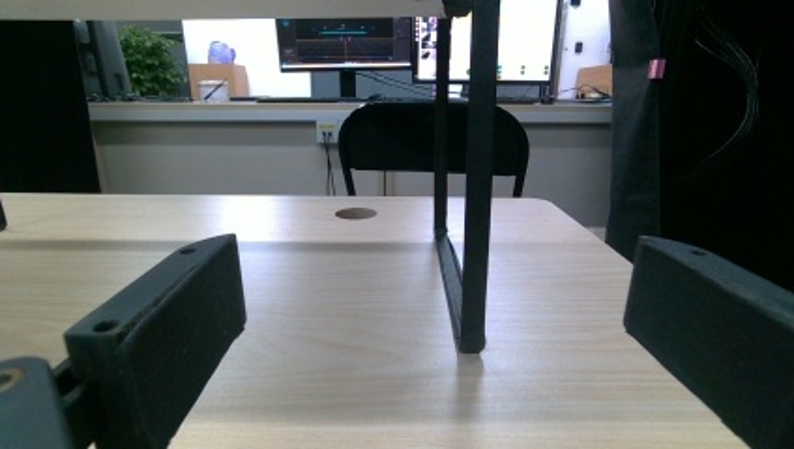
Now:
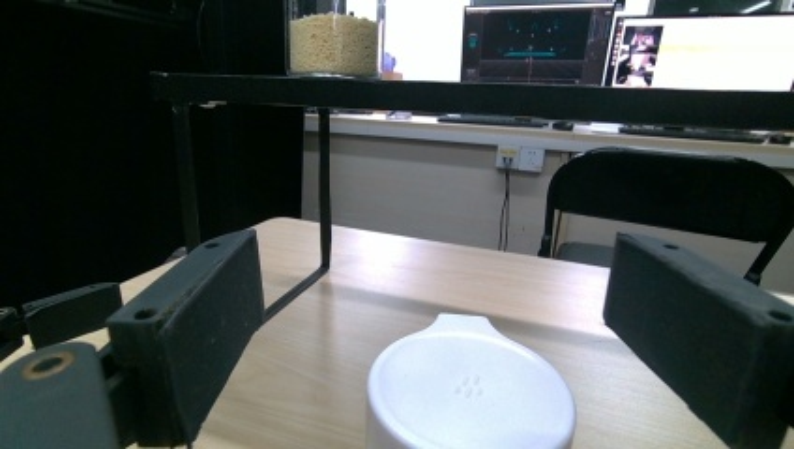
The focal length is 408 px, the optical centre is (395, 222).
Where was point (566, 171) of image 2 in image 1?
[348, 129]
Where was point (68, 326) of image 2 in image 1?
out of view
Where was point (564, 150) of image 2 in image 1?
hidden
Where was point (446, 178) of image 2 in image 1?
[270, 159]
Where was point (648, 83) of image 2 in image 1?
hidden
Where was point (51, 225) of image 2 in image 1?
out of view
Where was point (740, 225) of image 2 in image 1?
[494, 163]
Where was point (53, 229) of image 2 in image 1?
out of view
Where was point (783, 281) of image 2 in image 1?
hidden
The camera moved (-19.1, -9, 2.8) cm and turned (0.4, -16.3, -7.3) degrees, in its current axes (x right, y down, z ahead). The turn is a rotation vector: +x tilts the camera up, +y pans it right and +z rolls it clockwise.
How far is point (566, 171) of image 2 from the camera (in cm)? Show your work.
Match in image 1: (348, 129)
Lens distortion: small
With the camera's turn undone = (348, 129) rotated by (-0.4, 16.3, 7.3) degrees = (477, 133)
Shift in x = 477 - 566 = -89 px
Pixels from centre = 477 - 395 = 82 px
Depth = (focal length · move right - pixels from centre · move ahead) / shift = (408 · (-19.1) - 82 · 2.8) / (-89) = (-7792.8 - 229.6) / (-89) = -8022.4 / (-89) = 90.1 cm
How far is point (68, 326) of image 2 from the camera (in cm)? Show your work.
Match in image 1: out of view, so can't triangulate
Estimated depth ≈ 20.6 cm
